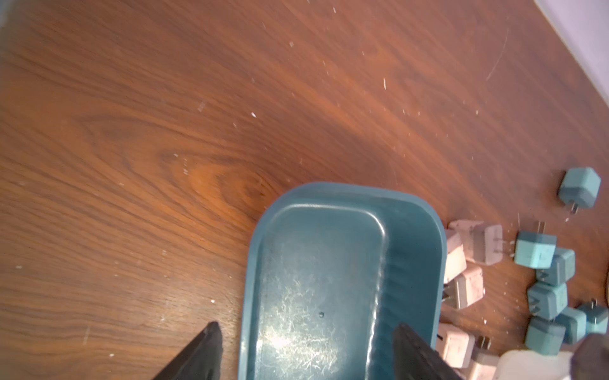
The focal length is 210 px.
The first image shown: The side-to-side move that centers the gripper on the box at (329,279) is 26 millimetres right.
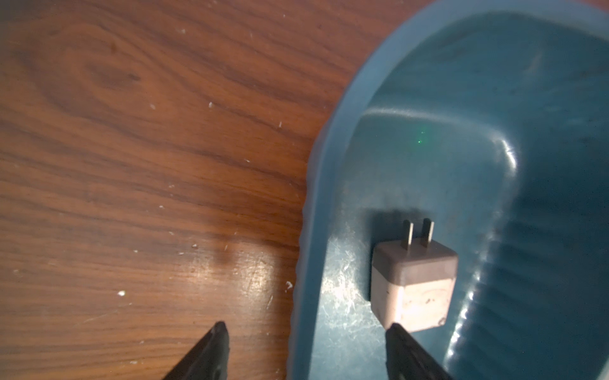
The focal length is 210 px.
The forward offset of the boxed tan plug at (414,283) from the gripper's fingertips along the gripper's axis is 15 millimetres.
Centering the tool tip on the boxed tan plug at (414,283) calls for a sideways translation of 56 millimetres right.
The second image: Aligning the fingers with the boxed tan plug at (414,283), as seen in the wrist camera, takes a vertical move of 2 millimetres up.
